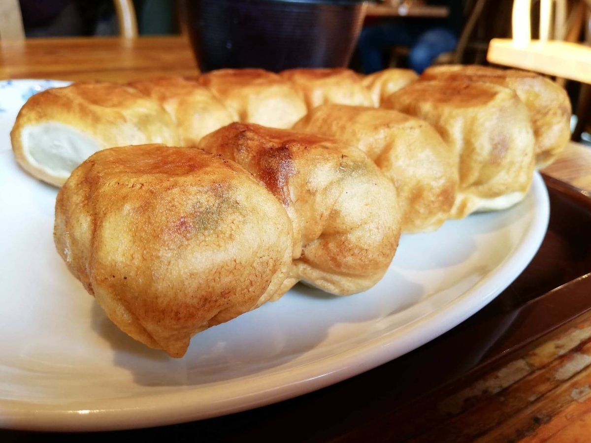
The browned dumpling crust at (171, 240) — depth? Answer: 5.7 in.
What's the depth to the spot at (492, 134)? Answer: 6.6 in.
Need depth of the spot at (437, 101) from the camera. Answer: 6.7 in.
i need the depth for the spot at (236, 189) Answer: 5.8 in.
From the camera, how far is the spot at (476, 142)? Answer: 6.6 in.
